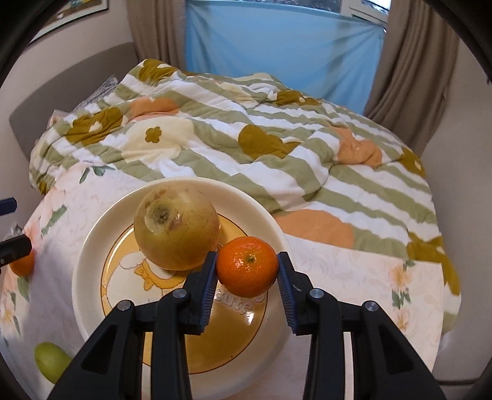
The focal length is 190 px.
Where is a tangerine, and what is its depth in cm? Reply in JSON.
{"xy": [247, 266], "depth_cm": 9.4}
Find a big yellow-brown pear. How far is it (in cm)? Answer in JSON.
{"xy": [176, 225], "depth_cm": 12.0}
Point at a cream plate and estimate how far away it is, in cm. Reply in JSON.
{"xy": [89, 262], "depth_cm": 13.2}
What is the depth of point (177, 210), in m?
0.123
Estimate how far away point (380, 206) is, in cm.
45.0
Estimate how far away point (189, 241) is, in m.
0.123
